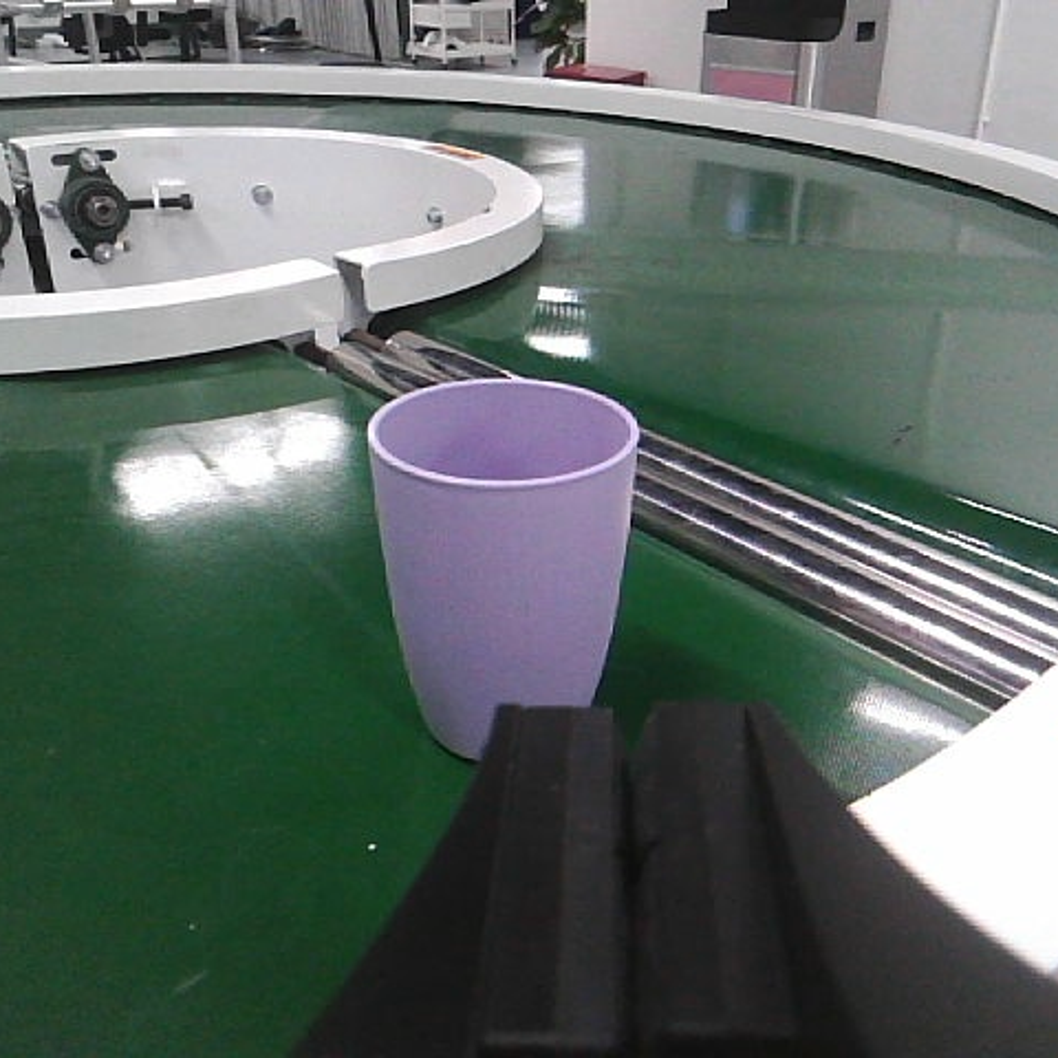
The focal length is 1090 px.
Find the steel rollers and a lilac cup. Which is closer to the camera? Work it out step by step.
Steel rollers: pixel (847, 554), depth ~ 45.8 cm
Lilac cup: pixel (505, 558), depth ~ 28.3 cm
Depths: 28.3 < 45.8
Closer to the camera: lilac cup
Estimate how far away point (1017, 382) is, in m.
0.64
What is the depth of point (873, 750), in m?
0.35
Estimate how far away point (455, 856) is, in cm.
9.1
